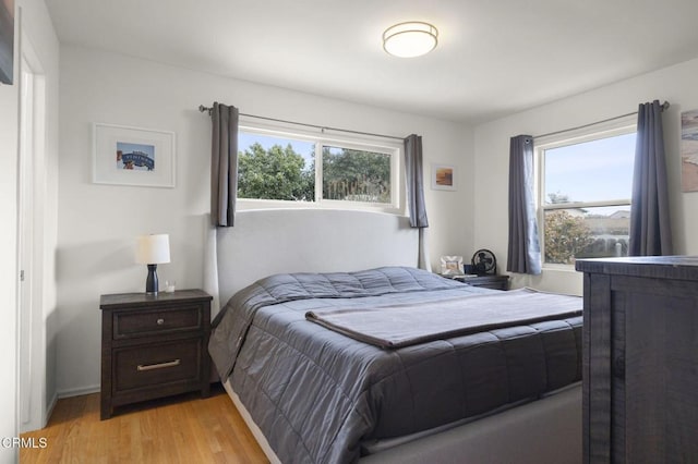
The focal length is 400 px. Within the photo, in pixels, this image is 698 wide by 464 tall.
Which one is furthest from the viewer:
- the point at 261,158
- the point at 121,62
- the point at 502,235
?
the point at 502,235

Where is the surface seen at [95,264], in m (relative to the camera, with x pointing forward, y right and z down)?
(2.78, -1.78, 0.23)

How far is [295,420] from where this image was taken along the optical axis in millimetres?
1559

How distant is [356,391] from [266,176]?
250cm

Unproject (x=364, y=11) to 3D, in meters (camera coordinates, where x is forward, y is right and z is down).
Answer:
(2.30, 0.09, -1.28)

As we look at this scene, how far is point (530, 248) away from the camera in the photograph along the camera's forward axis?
12.9 feet

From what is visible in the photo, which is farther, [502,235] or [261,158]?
[502,235]

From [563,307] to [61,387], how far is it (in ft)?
10.7

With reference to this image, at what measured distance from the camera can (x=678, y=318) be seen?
0.66 metres

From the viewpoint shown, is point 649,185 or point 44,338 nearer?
point 44,338

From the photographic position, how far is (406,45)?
2.49 m

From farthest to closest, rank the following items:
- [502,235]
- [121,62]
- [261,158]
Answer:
[502,235], [261,158], [121,62]

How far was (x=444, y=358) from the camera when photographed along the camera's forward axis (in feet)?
4.95

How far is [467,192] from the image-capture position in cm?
463

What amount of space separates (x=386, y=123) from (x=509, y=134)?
1354 millimetres

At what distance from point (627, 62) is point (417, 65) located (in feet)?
5.08

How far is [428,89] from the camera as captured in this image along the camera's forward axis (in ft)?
11.6

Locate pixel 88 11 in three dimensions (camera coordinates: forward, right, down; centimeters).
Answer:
(235, -154, -130)

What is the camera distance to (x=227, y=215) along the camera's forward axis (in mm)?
3047

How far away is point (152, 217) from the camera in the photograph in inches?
117

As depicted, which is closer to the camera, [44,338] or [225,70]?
[44,338]

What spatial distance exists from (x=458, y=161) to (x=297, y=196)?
2032 mm

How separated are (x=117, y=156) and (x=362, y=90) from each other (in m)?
2.04
